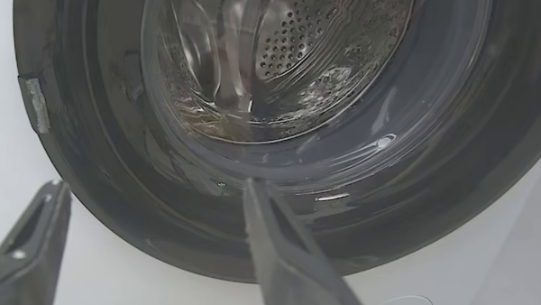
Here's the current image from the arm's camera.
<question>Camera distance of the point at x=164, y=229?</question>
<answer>43.6cm</answer>
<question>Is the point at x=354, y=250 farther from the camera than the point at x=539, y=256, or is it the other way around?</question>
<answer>the point at x=539, y=256</answer>
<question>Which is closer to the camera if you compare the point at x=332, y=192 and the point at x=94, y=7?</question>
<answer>the point at x=94, y=7</answer>
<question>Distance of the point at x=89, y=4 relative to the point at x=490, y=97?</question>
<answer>37.8cm</answer>
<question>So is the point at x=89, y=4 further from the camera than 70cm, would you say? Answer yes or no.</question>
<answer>no</answer>
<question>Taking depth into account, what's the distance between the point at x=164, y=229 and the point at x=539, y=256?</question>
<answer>86.3cm</answer>
